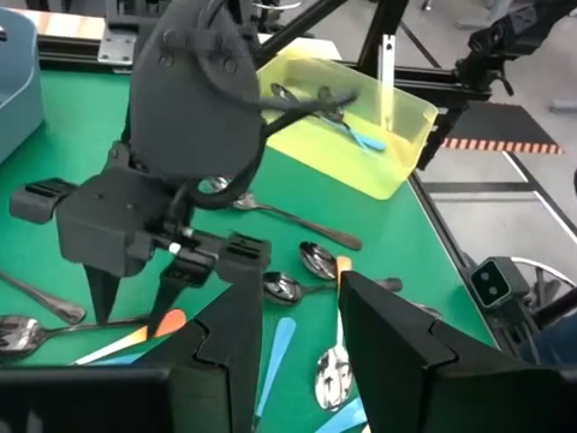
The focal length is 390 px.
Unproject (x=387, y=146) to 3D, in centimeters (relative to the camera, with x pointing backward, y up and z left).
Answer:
(-60.8, 10.8, -15.1)

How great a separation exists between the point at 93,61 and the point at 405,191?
49.5cm

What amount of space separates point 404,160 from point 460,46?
3002 mm

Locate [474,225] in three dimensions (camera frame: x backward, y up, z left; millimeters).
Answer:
(-1814, -42, -842)

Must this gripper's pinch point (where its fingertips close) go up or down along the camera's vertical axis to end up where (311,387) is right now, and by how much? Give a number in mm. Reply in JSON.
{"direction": "down", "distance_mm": 131}

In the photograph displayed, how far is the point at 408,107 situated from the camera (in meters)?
0.604

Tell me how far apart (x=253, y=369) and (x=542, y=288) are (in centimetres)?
173.2

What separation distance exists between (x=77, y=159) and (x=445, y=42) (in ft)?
10.574

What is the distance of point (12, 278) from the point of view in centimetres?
34.0

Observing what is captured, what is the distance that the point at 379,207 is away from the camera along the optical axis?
51.5 cm

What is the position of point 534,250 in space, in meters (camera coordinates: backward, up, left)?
(-1.792, -0.154, -1.097)

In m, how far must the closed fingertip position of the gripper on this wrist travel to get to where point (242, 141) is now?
0.095

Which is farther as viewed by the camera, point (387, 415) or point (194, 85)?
point (194, 85)

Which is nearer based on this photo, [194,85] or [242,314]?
[242,314]

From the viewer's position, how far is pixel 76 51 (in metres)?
0.579

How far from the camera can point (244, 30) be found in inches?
6.97

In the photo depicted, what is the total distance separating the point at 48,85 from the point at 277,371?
0.492m

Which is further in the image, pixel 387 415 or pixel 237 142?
pixel 237 142

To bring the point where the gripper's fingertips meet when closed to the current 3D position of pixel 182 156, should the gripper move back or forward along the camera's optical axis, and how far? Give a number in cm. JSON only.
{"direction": "forward", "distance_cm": 7.5}

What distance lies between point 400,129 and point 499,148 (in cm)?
191.9

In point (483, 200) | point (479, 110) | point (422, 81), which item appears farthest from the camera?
point (479, 110)

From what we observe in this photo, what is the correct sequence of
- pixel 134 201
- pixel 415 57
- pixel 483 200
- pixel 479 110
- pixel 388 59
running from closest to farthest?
pixel 134 201 < pixel 388 59 < pixel 483 200 < pixel 479 110 < pixel 415 57

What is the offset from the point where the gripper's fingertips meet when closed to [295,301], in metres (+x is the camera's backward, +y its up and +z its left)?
(-0.278, -0.064, -0.002)

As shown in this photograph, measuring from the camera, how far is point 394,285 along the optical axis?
0.435 metres

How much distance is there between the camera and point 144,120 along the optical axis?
176mm

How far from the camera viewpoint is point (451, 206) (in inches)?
73.53

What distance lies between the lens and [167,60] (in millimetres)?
165
